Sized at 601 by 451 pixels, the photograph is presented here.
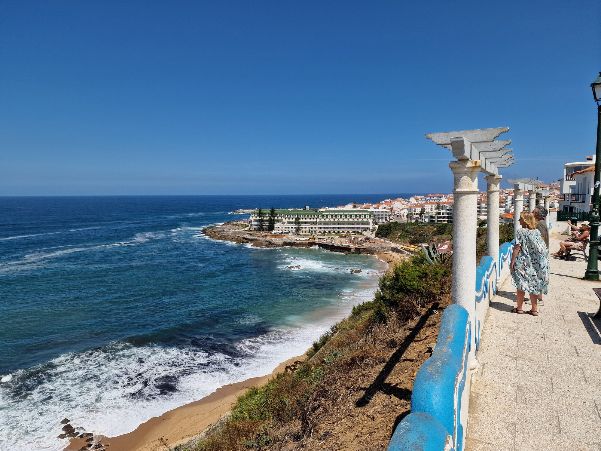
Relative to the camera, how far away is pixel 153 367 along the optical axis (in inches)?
569

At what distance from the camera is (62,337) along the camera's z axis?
18297 millimetres

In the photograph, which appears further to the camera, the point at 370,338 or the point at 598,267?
the point at 598,267

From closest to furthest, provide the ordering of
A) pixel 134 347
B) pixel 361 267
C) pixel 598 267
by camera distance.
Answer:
1. pixel 598 267
2. pixel 134 347
3. pixel 361 267

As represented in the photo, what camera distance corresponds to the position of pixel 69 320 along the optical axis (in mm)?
20812

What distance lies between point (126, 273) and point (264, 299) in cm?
1696

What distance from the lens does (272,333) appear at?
58.6ft

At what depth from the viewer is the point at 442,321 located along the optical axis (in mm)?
3301

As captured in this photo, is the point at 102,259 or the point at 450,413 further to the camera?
the point at 102,259

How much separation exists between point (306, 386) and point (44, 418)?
1065 centimetres

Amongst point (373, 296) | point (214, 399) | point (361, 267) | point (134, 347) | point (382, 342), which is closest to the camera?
point (382, 342)

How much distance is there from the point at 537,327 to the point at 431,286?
233 cm

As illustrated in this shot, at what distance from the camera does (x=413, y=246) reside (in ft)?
159

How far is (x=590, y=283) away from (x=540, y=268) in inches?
132

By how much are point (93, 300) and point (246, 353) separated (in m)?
15.9

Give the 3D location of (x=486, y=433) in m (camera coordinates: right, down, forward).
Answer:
(1.63, 1.82, 2.97)

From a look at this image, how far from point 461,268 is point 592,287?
5.44 meters

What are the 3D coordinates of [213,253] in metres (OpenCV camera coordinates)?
(-11.95, 3.81, 46.47)

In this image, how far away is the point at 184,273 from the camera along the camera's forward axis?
3378 cm

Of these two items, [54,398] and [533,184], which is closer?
[533,184]

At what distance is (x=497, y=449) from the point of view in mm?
2787

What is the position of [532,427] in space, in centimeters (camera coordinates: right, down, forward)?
(205, 179, 300)

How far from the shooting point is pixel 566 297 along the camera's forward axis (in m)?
6.43
